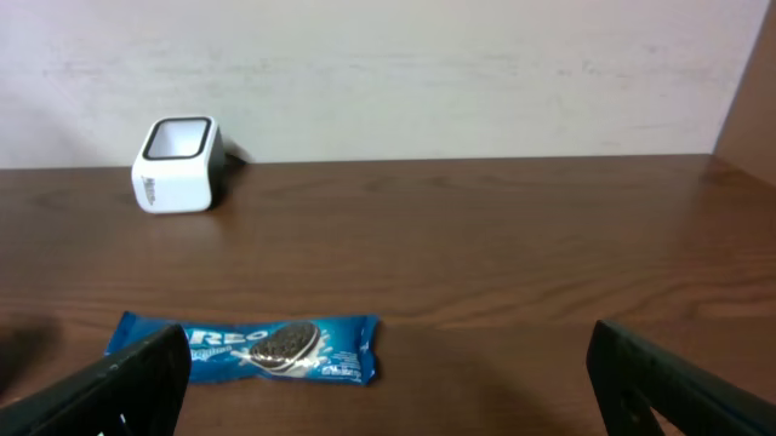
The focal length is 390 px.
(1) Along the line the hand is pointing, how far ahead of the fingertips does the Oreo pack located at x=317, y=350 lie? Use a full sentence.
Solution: The remaining forward travel before the fingers are even with the Oreo pack located at x=317, y=350 is 14.1 centimeters.
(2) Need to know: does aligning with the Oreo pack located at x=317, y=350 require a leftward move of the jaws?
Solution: Yep.
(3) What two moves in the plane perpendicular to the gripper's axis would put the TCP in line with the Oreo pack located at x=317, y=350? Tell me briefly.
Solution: You'd move 4.9 centimeters to the left and 13.1 centimeters down.
